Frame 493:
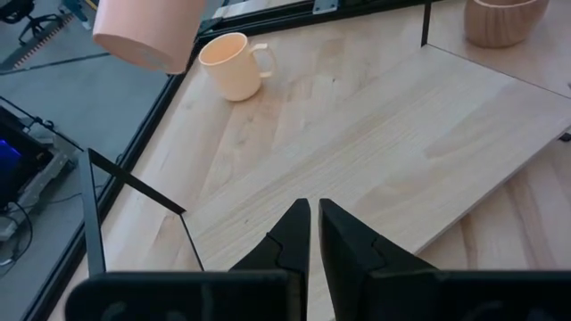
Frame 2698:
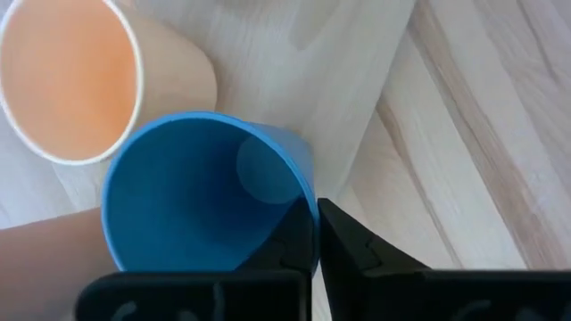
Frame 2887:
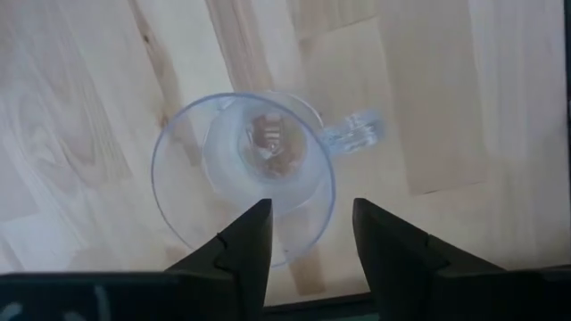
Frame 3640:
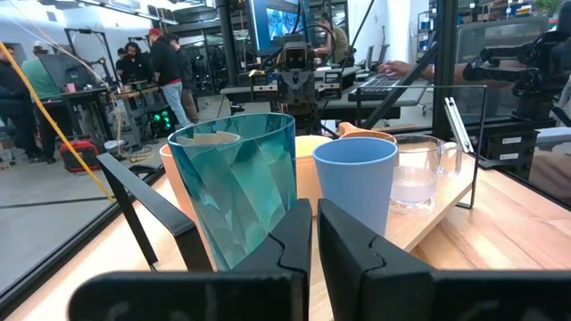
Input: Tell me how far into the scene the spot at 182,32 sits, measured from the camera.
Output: 4298 mm.
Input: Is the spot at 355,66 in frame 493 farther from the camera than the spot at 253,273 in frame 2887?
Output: Yes.
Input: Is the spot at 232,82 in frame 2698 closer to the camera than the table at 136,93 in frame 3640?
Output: Yes.
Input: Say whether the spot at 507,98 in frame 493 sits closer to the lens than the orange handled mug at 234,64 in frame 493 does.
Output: Yes.
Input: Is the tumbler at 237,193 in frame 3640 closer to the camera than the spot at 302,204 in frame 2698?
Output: No.
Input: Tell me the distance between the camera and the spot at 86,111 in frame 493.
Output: 2469 mm.
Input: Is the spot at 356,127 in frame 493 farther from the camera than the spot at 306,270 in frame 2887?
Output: Yes.
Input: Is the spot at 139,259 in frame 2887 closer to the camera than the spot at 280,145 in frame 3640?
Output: No.
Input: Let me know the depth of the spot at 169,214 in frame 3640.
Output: 143 mm.
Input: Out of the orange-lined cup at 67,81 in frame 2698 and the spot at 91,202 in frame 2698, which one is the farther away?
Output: The spot at 91,202 in frame 2698.
